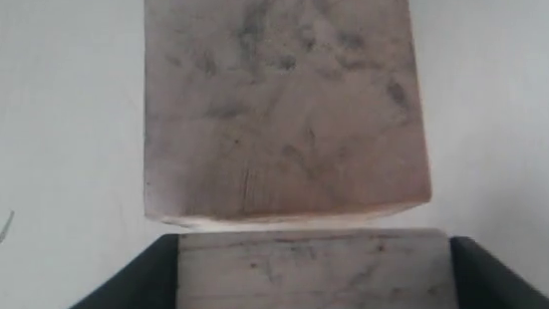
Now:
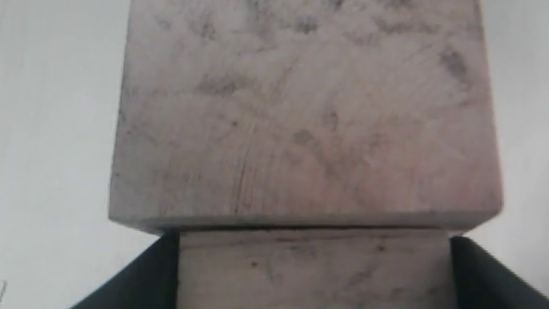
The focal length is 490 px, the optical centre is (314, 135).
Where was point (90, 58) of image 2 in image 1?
[86, 12]
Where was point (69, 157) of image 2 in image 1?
[68, 100]
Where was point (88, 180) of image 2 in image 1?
[86, 121]
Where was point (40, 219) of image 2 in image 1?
[43, 153]
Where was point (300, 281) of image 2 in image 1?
moved
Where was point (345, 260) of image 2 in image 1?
moved
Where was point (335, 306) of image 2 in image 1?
on the gripper
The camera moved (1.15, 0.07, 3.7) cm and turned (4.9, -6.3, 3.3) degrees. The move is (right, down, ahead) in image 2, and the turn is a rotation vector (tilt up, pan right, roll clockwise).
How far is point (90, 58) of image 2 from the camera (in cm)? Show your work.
Match in image 1: (86, 12)
Lens distortion: small
Without the rotation = (86, 12) rotated by (-4.9, 6.3, -3.3) degrees = (147, 71)
Parallax in x = 147 - 90 = 57 px
Pixels from centre = 147 - 314 = -167 px
Depth = (focal length * move right - pixels from centre * move ahead) / parallax = (490 * 1.15 - (-167) * 3.7) / 57 = (563.5 - (-617.9)) / 57 = 1181.4 / 57 = 20.7 cm
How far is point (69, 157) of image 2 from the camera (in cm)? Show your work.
Match in image 1: (68, 100)
Lens distortion: small
Without the rotation = (68, 100) rotated by (-4.9, 6.3, -3.3) degrees = (132, 155)
Parallax in x = 132 - 69 = 63 px
Pixels from centre = 132 - 314 = -182 px
Depth = (focal length * move right - pixels from centre * move ahead) / parallax = (490 * 1.15 - (-182) * 3.7) / 63 = (563.5 - (-673.4)) / 63 = 1236.9 / 63 = 19.6 cm
